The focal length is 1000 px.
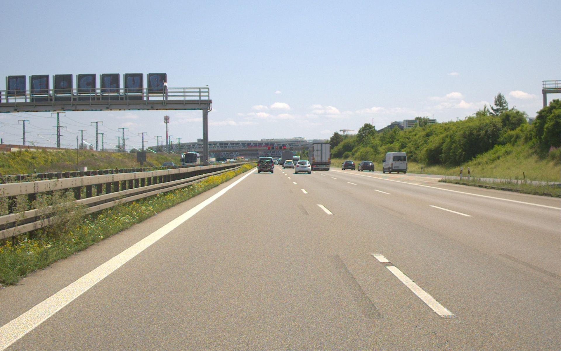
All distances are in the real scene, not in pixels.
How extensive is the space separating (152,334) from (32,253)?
4865 millimetres

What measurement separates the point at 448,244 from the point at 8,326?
10.4 m

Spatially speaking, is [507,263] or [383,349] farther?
[507,263]

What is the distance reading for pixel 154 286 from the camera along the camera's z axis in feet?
39.3

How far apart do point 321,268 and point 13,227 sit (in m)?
4.26

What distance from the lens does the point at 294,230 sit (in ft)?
69.7

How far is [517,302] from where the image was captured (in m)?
10.7

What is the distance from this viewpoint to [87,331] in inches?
346

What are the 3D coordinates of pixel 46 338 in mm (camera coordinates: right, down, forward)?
(-1966, 1396, 8460)

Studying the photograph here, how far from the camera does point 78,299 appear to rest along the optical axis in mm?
10752

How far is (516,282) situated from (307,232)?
823cm

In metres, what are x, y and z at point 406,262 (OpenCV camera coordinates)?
(1.89, 1.33, 14.79)

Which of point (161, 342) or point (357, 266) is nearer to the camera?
point (161, 342)

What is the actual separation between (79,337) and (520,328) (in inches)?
155

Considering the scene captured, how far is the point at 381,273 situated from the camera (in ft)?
43.7

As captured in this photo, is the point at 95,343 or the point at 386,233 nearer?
the point at 95,343

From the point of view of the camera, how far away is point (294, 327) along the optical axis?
29.7 feet

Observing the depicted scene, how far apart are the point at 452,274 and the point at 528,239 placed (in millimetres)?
6377

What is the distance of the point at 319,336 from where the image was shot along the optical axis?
861 cm

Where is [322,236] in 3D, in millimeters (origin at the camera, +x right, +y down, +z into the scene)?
(855, 1248, 19450)

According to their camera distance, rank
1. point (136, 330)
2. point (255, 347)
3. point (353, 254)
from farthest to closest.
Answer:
point (353, 254) → point (136, 330) → point (255, 347)

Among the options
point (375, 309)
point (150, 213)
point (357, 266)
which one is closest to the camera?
point (375, 309)

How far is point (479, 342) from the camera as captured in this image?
27.4ft
